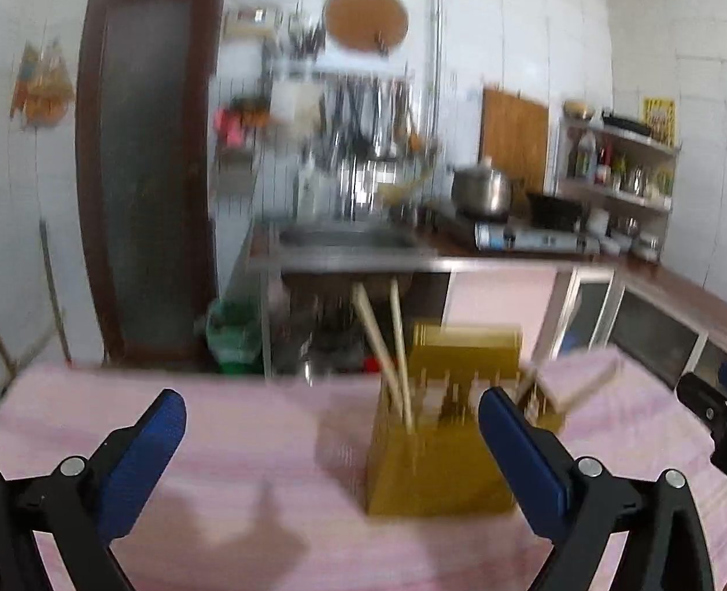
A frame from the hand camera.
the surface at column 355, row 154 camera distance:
51.8 inches.
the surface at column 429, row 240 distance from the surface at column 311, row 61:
33.3 inches.
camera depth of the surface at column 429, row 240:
50.4 inches.
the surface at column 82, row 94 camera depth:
39.3 inches.
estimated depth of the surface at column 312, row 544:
10.0 inches.
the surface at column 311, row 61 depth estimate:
46.6 inches.
